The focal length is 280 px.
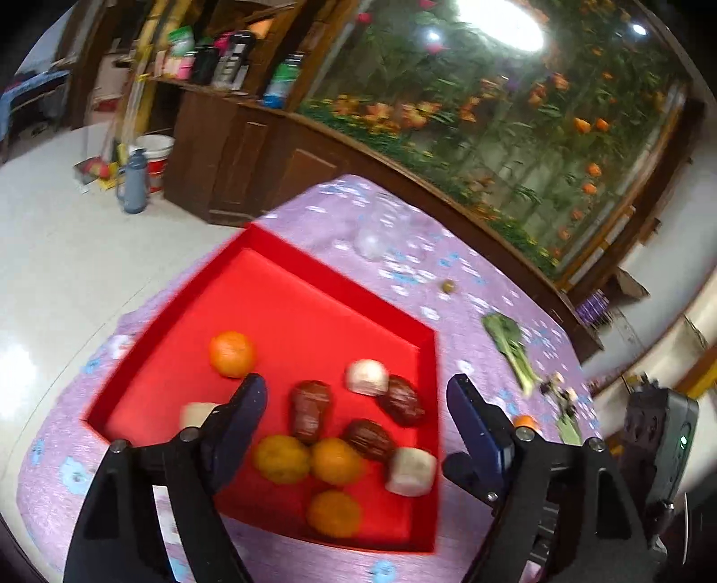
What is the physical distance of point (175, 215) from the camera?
51.63 inches

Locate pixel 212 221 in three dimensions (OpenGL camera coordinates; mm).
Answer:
(-845, 470, -1395)

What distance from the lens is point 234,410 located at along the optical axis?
8.3 cm

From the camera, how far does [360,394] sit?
9.28 inches

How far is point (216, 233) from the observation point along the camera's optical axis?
1384mm

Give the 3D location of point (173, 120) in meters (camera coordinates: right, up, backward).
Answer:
(-1.307, 1.290, -1.305)

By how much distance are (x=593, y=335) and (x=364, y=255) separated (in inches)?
71.03

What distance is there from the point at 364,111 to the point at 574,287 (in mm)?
1680

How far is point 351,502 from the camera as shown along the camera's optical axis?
0.141 meters

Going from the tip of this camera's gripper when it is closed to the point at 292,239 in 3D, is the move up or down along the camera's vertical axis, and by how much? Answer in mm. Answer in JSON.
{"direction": "up", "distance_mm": 116}

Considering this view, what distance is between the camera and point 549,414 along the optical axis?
14.92 inches

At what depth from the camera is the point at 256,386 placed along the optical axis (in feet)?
0.340

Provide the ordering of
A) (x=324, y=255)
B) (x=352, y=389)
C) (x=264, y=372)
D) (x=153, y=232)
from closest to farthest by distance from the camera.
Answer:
(x=264, y=372)
(x=352, y=389)
(x=324, y=255)
(x=153, y=232)

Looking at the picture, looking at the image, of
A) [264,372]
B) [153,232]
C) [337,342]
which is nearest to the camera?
[264,372]

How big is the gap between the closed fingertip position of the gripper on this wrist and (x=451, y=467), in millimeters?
84

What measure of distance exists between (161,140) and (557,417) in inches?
85.22

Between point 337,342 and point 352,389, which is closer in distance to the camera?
point 352,389

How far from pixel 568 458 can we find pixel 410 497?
17.1 centimetres

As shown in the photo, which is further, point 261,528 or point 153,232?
point 153,232

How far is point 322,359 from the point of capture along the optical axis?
0.239m

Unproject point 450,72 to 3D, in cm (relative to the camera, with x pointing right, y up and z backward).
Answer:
(43.6, 108.0, -90.7)

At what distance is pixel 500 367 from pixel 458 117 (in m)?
1.209

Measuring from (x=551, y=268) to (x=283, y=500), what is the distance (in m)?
1.734

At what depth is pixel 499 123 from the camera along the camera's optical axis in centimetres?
100.6

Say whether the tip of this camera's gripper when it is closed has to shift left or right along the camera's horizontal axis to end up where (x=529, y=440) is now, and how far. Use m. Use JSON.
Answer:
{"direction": "right", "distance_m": 0.054}

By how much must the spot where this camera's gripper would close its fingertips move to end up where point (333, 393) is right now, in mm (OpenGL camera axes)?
(-20, -42, -92)

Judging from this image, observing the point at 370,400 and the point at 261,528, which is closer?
the point at 261,528
